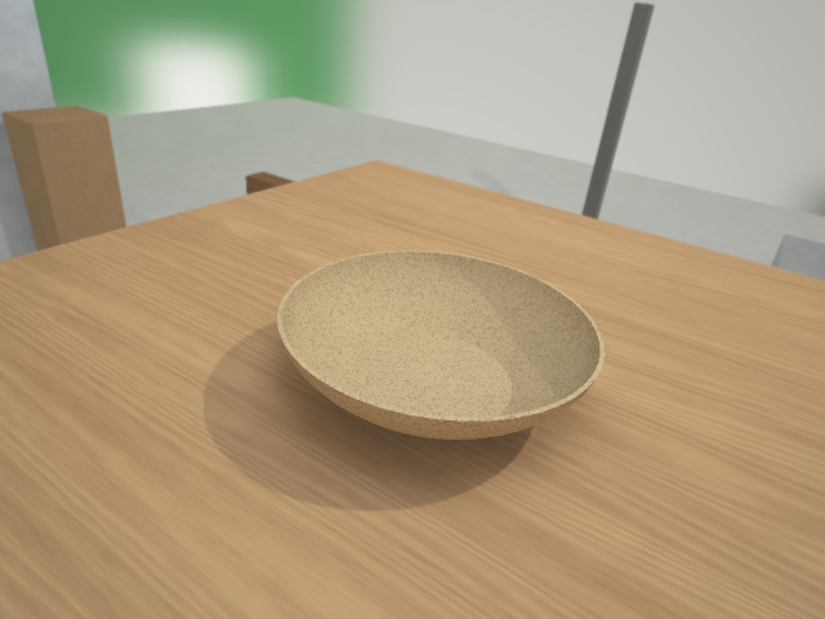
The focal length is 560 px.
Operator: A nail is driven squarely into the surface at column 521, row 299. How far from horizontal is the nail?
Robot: 37 deg
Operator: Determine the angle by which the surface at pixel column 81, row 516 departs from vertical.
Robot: 90 deg
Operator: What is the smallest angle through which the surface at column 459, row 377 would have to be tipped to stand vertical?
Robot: 90 deg
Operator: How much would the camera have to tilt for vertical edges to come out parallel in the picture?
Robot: 29 deg
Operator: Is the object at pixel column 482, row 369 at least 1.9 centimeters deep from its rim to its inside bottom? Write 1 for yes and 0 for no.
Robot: 1
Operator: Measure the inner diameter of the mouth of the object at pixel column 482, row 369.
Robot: 16.4 centimeters
